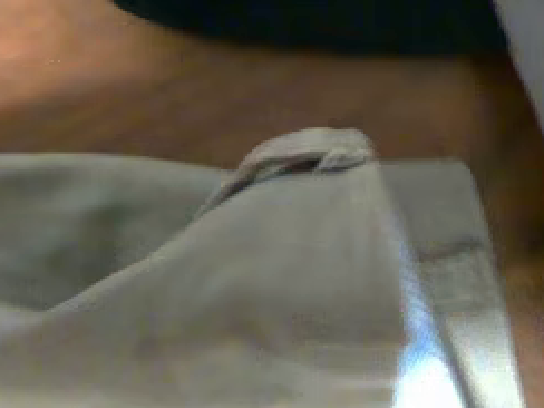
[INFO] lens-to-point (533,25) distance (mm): 152
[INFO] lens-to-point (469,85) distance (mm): 186
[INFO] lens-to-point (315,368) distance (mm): 170
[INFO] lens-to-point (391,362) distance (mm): 168
